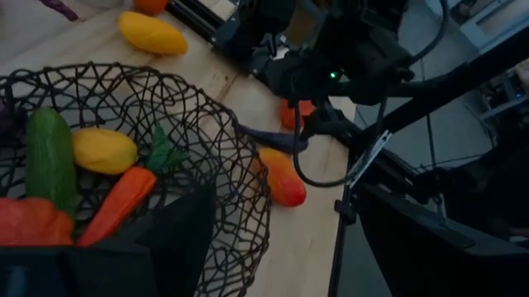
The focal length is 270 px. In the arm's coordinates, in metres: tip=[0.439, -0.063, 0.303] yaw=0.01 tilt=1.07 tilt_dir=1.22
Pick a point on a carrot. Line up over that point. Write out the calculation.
Carrot: at (116, 205)
Going straight down, the gripper lands at: (138, 289)
Error right in the picture ≈ -0.054 m
Error up in the picture ≈ 0.079 m
Picture right, in the arm's axes = (cos(yaw), sin(yaw)) = (cos(0.01), sin(0.01)) = (1.000, 0.010)
Picture up, in the arm's axes = (-sin(yaw), cos(yaw)) = (-0.010, 1.000)
Move = error right * picture right + error up * picture up = -0.054 * (1.000, 0.010) + 0.079 * (-0.010, 1.000) = (-0.055, 0.078) m
Target = tip + move = (0.439, -0.063) + (-0.055, 0.078) = (0.384, 0.015) m
Distance to move = sqrt((-0.055)^2 + 0.078^2) = 0.095 m
Lined up to begin with (within 0.02 m)? 0.095 >= 0.02, so no
